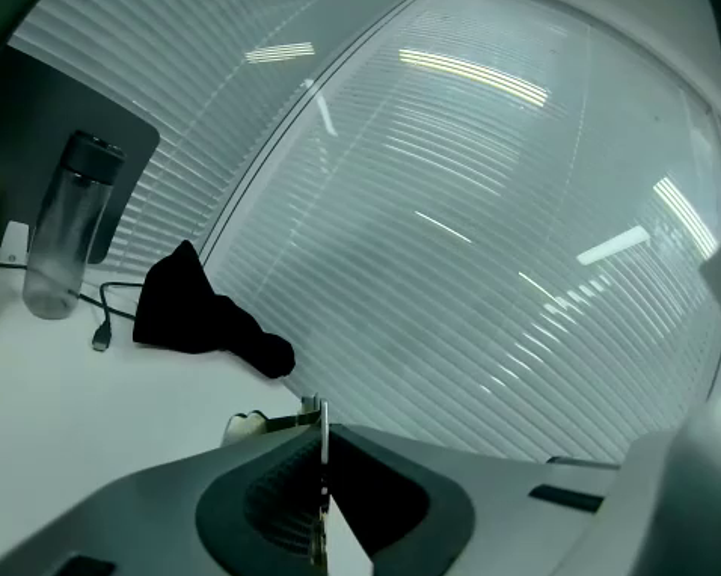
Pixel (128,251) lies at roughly 30.6 centimetres from the camera.
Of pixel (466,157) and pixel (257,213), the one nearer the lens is pixel (466,157).
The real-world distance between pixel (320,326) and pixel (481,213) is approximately 35.1 centimetres.
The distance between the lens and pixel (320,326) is 40.4 centimetres.
